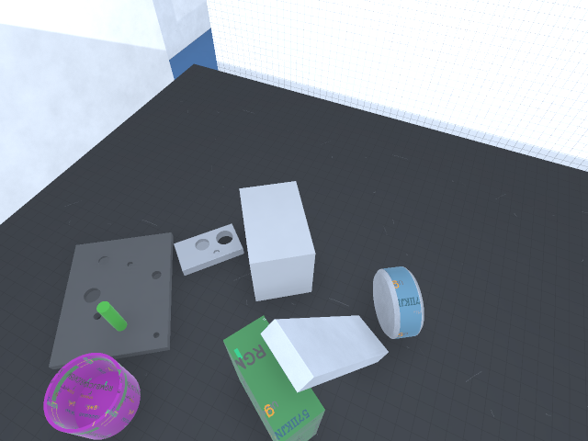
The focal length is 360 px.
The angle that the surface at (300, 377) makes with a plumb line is 51°.
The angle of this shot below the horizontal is 52°.
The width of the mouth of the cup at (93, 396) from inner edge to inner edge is 7 cm.
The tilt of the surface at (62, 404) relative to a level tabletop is 89°.
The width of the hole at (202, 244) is 2 cm.
